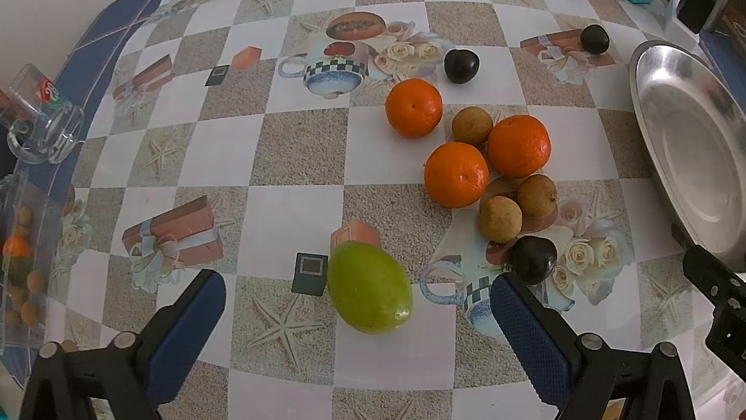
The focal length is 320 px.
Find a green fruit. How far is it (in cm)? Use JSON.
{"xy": [371, 294], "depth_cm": 14.5}
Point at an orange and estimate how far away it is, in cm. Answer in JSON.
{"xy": [454, 167], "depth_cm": 16.4}
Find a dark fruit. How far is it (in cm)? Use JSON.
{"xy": [532, 257], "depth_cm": 15.0}
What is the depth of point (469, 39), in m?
0.242
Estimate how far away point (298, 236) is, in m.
0.192
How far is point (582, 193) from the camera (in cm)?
17.5
